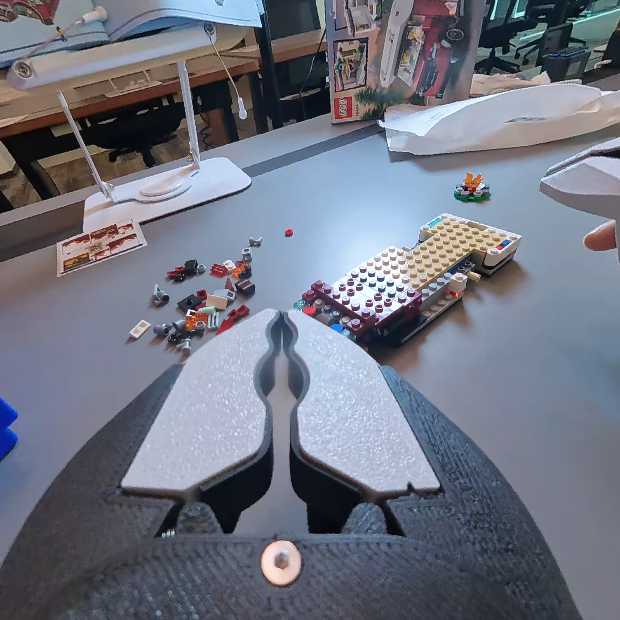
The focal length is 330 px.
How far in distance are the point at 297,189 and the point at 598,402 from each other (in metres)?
0.36

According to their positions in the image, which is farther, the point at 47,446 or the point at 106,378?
the point at 106,378

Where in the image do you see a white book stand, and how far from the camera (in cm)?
(162, 179), 48.5 cm

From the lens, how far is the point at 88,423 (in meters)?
0.19

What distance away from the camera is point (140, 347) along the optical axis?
24.1 cm

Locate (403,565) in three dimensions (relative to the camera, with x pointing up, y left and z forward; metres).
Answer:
(-0.038, -0.014, 0.048)

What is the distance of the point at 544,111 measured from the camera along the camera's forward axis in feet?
1.41

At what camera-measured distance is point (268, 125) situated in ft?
6.56

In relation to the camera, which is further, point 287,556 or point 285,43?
point 285,43

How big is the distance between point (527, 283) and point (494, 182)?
17.6cm

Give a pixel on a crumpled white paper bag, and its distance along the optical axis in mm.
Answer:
(509, 119), 435 mm

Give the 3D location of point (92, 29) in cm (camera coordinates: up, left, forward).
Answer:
(26.2, 20.8, 31.9)

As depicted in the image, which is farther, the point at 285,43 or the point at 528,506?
the point at 285,43

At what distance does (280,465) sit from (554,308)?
0.666 ft

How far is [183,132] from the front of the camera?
3889 mm

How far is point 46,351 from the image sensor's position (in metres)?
0.25

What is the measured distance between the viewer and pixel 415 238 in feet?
1.03

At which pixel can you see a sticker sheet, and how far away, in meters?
(100,246), 0.375 meters

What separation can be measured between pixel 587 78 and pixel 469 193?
0.63 m

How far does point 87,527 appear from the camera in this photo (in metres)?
0.05

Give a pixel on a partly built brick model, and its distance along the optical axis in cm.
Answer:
[410, 278], 24.0 cm

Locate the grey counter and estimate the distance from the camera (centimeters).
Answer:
(487,411), 17.9 centimeters

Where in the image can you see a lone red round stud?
[288, 233]
